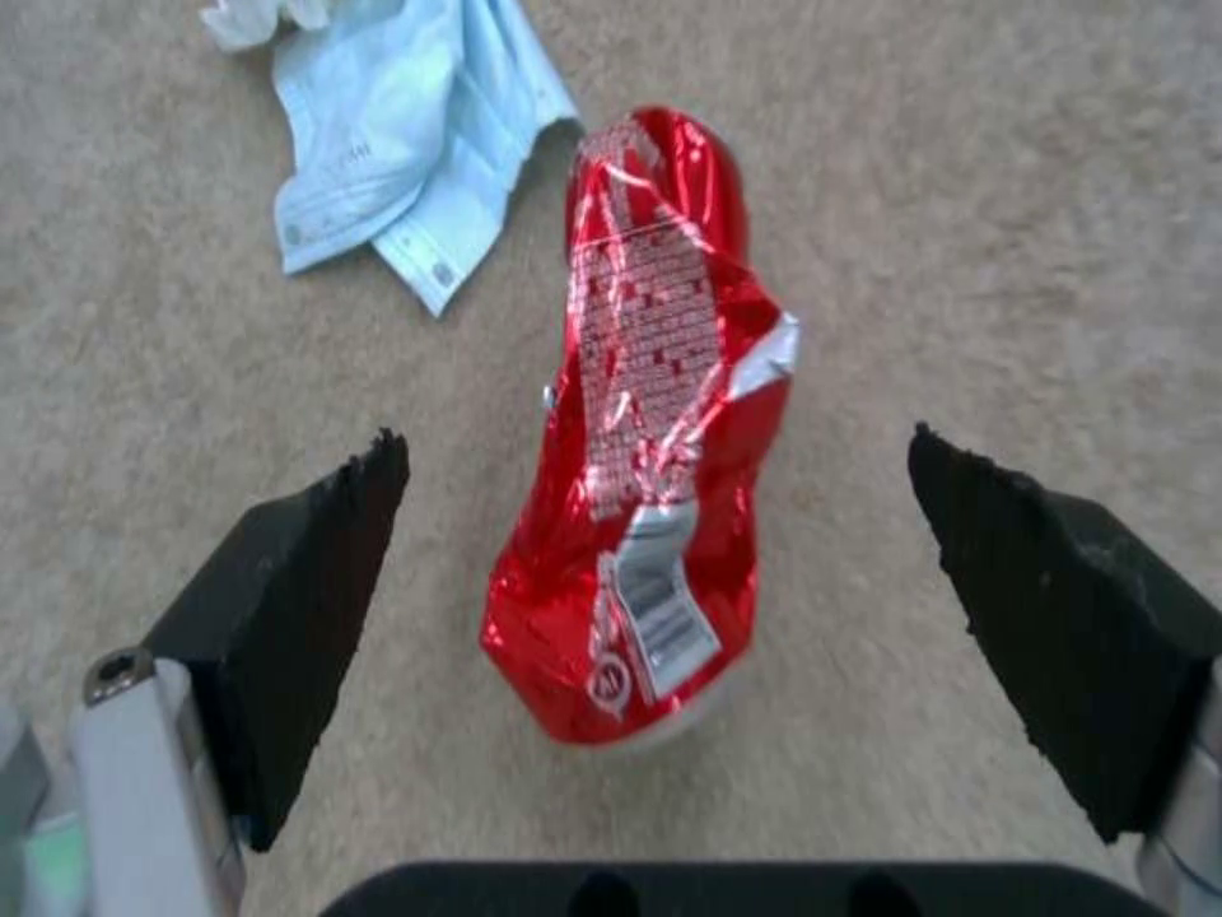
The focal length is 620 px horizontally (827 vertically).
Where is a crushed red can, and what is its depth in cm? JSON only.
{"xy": [651, 422], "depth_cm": 13.5}
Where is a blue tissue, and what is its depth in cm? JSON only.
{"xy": [407, 166], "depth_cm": 21.1}
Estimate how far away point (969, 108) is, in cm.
20.6
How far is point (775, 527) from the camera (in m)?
0.181
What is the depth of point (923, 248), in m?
0.196
